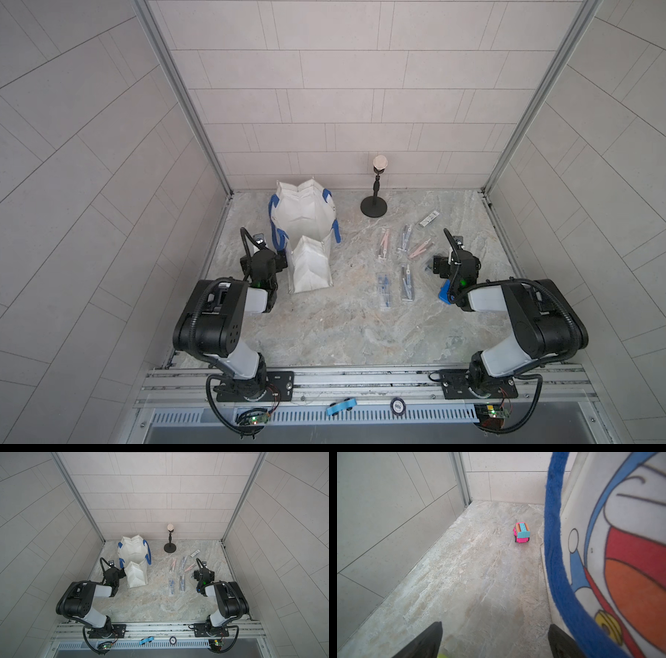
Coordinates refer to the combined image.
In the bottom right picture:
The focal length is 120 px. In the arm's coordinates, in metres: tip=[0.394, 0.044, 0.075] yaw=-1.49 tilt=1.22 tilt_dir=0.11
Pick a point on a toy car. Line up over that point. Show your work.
Toy car: pixel (522, 535)
Spot straight below the gripper: (502, 639)
Offset right in the image ≈ 0.045 m
Offset up in the image ≈ 0.159 m
Image right, in the arm's axes = (cos(yaw), sin(yaw)) = (cos(-1.49), sin(-1.49)) = (0.081, -0.997)
Image up, in the arm's axes = (-sin(yaw), cos(yaw)) = (0.997, 0.081)
Move = offset right × image right + offset up × image up = 0.045 × (0.081, -0.997) + 0.159 × (0.997, 0.081) = (0.162, -0.032) m
New position = tip + move = (0.394, 0.044) + (0.162, -0.032) = (0.556, 0.012) m
Length of the move = √(0.162² + (-0.032)²) = 0.165 m
Lined up already (within 0.02 m)? 0.165 ≥ 0.02, so no
